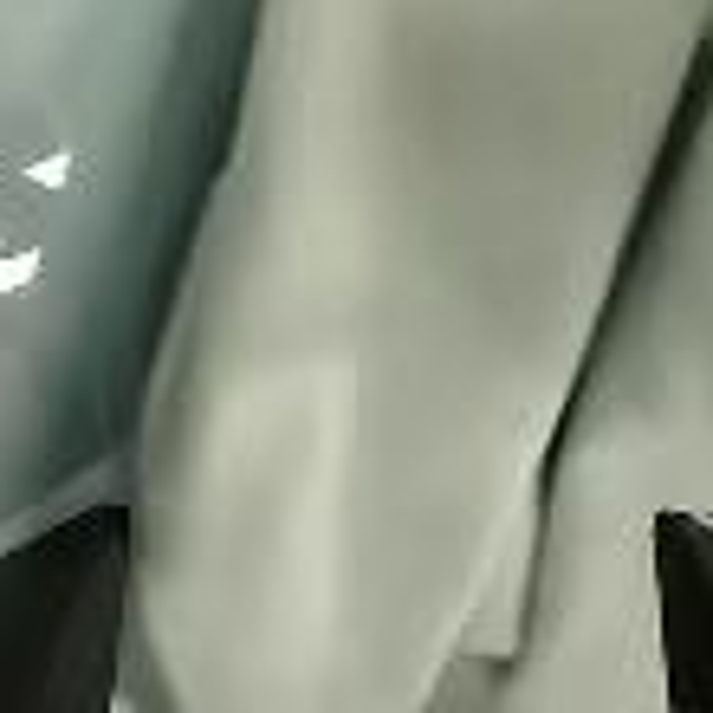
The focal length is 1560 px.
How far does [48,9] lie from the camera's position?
5.67 inches

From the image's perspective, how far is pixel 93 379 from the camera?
168 mm

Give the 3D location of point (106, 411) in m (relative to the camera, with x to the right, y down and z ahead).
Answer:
(-0.027, 0.006, 0.172)

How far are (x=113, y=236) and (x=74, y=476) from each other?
0.092ft

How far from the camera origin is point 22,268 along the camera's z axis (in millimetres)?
155

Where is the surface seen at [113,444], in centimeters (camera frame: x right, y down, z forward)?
(-2.7, 1.0, 17.4)

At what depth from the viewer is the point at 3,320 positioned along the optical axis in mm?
155

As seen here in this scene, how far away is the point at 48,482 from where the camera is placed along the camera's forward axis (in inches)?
6.65

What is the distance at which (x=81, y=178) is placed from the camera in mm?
155

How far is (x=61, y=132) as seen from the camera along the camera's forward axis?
5.95 inches

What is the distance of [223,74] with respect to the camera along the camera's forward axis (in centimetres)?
16.4

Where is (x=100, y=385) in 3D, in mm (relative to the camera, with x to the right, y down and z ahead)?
(-28, 3, 169)

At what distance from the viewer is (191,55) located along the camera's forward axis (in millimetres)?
160
